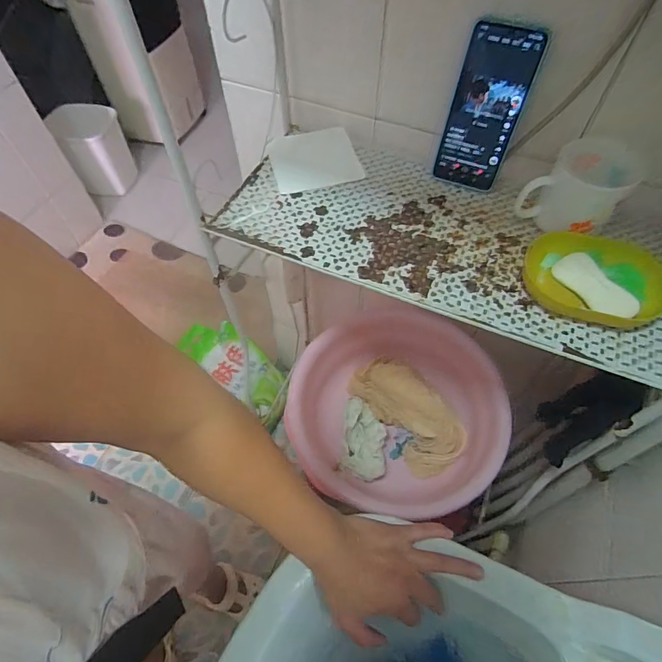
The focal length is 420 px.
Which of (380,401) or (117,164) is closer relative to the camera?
(380,401)

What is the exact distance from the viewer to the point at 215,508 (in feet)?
3.80

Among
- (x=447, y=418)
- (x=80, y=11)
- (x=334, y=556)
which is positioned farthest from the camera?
(x=80, y=11)

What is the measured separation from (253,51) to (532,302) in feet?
1.64

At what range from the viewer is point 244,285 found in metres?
1.55

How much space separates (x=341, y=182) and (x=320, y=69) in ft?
0.51

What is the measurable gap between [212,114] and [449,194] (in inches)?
72.78

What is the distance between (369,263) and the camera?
0.48 meters

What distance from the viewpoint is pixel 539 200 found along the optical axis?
18.33 inches

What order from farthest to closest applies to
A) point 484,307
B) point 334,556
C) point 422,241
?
1. point 422,241
2. point 484,307
3. point 334,556

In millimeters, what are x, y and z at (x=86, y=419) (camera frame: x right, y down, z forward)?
(-143, 51, 246)

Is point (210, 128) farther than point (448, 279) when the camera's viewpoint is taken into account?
Yes

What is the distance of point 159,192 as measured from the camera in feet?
6.33

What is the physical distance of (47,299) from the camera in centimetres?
21.2

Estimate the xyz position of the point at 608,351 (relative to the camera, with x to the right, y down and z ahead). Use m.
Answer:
(0.267, 0.020, 0.407)

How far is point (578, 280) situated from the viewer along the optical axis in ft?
1.45

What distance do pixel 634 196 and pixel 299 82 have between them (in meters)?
0.45

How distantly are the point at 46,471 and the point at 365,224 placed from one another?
16.25 inches

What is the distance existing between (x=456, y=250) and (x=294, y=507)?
12.60 inches

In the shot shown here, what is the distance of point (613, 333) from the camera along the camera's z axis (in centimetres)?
41.6

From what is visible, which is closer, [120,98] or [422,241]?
[422,241]

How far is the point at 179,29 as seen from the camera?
1.65 m

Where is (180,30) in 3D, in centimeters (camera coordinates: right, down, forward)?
(-58.8, -117.5, 164.9)
